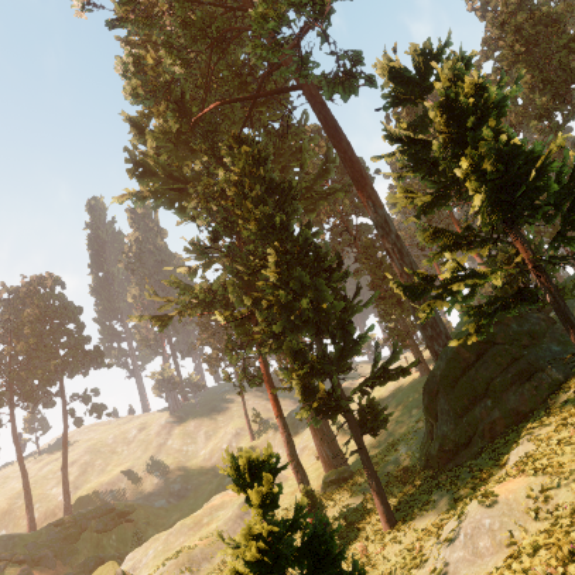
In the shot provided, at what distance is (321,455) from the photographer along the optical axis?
36.4m

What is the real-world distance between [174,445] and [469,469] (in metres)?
65.2

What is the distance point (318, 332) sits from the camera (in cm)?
2507

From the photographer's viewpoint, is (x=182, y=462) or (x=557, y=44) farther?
(x=182, y=462)

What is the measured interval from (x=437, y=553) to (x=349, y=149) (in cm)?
2346

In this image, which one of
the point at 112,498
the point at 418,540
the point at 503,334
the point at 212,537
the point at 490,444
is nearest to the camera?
the point at 418,540

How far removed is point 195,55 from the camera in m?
36.0

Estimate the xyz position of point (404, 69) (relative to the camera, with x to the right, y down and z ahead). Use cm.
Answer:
(524, -970, 1969)

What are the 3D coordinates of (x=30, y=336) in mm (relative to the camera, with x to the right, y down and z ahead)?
(-38898, 7366, 70209)

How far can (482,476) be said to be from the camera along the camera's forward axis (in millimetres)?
19215

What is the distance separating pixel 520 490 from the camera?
43.7 feet

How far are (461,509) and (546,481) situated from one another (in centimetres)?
370

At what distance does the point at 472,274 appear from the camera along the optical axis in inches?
630

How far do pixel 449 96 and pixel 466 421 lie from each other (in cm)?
1624

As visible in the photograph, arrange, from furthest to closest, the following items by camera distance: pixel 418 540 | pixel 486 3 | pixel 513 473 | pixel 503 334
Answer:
1. pixel 486 3
2. pixel 503 334
3. pixel 418 540
4. pixel 513 473

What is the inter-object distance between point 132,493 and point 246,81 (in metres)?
58.3

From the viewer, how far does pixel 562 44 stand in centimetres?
3521

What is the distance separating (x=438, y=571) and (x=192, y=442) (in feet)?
225

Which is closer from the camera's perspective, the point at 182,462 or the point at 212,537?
the point at 212,537

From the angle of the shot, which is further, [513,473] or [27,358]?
[27,358]

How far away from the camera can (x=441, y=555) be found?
13955 millimetres

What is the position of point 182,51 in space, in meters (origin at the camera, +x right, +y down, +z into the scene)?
(-8.01, -18.26, 34.72)

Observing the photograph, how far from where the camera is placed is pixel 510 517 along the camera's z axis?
12887mm
